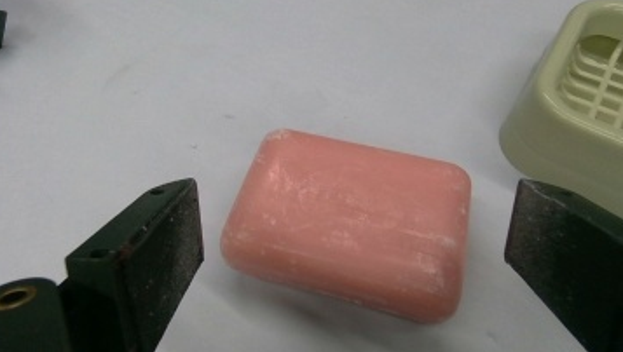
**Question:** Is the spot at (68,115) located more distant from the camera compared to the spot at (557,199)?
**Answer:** Yes.

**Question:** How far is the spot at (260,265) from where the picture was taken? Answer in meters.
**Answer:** 0.118 meters.

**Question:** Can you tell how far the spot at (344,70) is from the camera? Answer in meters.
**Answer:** 0.195 meters.

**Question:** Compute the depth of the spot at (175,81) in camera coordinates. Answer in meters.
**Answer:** 0.199 meters.

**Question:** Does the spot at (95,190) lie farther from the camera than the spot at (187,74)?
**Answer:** No.

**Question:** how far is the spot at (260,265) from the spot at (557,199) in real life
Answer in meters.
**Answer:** 0.082 meters.

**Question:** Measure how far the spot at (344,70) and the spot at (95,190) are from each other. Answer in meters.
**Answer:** 0.129 meters.

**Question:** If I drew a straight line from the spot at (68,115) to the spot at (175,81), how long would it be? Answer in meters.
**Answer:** 0.054 meters.

